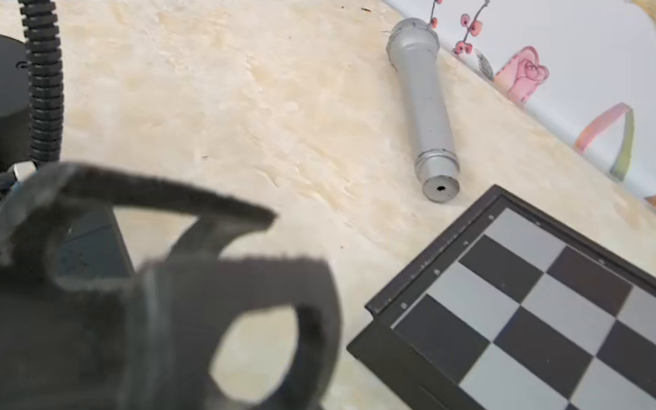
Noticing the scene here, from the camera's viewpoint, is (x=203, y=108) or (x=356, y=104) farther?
(x=356, y=104)

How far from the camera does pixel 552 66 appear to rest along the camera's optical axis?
577 millimetres

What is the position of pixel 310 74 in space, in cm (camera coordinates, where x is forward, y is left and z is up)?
(53.0, 1.8, 12.2)

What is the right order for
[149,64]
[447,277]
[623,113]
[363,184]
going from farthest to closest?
[623,113], [149,64], [363,184], [447,277]

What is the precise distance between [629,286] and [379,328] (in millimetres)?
152

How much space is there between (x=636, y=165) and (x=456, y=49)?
0.688ft

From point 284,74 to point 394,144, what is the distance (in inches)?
4.88

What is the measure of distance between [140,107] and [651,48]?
0.419 m

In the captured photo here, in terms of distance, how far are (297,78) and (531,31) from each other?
236mm

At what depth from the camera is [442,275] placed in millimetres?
338

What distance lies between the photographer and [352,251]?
38.2cm

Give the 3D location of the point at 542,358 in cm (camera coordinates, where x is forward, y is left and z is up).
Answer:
(31.8, -9.8, -6.7)

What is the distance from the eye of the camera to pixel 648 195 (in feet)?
1.767

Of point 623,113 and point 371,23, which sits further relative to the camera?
point 371,23

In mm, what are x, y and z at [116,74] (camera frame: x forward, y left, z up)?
(455, 196, 114)

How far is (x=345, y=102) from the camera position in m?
0.510

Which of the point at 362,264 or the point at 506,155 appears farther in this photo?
the point at 506,155

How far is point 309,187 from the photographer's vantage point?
0.415 meters

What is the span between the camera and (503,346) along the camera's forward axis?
0.316 metres

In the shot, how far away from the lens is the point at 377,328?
0.308 meters

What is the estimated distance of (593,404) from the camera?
0.308 metres

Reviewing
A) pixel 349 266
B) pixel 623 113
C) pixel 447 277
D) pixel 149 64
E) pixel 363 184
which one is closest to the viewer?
pixel 447 277

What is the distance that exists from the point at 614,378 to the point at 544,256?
0.070m
